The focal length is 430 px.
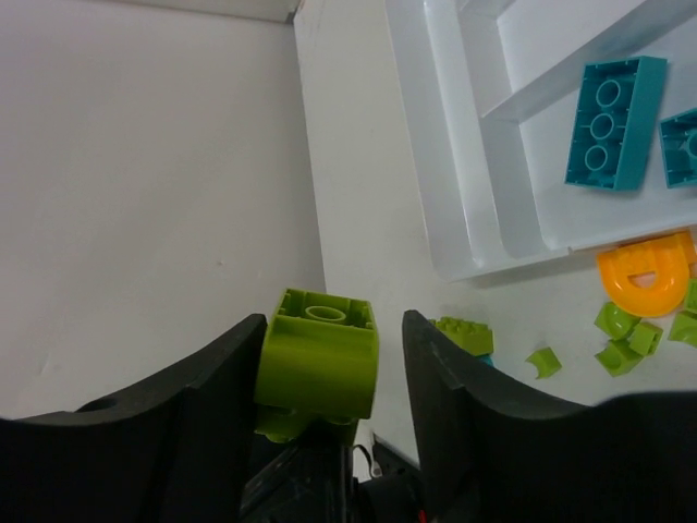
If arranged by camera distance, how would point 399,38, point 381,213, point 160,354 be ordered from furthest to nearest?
point 160,354 > point 381,213 > point 399,38

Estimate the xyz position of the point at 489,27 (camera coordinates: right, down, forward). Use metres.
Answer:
(0.099, -0.169, 0.304)

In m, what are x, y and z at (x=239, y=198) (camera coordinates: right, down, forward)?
(-0.203, -0.120, 0.783)

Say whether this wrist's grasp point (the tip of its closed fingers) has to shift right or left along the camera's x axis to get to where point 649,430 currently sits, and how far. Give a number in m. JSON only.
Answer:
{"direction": "right", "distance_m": 0.028}

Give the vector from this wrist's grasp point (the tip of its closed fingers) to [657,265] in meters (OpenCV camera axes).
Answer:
(0.164, -0.019, 0.071)

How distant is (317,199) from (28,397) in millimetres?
535

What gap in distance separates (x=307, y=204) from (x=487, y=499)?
79.5 centimetres

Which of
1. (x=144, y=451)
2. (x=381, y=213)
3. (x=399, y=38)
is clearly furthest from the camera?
(x=381, y=213)

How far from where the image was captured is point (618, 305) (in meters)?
0.243

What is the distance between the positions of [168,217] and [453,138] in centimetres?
54.0

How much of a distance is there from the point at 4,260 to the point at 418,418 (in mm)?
754

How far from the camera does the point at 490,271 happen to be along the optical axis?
0.946ft

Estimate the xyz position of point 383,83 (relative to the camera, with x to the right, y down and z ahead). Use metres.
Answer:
(0.037, -0.204, 0.483)

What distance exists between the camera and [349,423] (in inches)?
4.68

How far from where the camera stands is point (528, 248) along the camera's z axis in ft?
0.935

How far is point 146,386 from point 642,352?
252mm

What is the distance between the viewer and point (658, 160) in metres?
0.218

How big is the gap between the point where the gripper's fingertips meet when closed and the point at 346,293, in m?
0.507

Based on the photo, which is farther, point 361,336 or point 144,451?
point 361,336

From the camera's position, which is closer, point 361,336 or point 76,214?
point 361,336

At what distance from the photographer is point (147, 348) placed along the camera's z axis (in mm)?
703

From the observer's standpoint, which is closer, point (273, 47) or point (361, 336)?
point (361, 336)

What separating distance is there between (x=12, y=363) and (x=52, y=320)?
3.05 inches

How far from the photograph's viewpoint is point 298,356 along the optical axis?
113 mm

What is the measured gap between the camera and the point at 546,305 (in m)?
0.301

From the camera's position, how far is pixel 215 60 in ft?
2.590

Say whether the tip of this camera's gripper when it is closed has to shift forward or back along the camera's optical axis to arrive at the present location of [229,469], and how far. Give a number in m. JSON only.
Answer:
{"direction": "back", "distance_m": 0.054}
